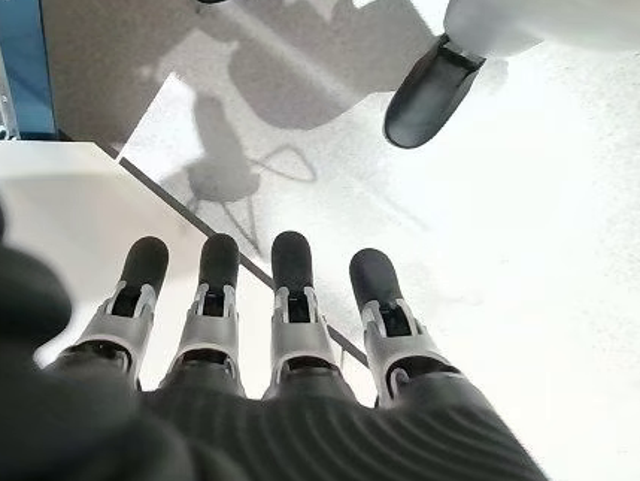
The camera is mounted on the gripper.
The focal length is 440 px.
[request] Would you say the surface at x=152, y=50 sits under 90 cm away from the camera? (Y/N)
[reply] Y.
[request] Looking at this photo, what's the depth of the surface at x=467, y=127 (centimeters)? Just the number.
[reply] 58.0
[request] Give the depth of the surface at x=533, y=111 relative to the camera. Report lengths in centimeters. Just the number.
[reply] 57.3
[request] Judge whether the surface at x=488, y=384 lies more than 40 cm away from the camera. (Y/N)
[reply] Y.
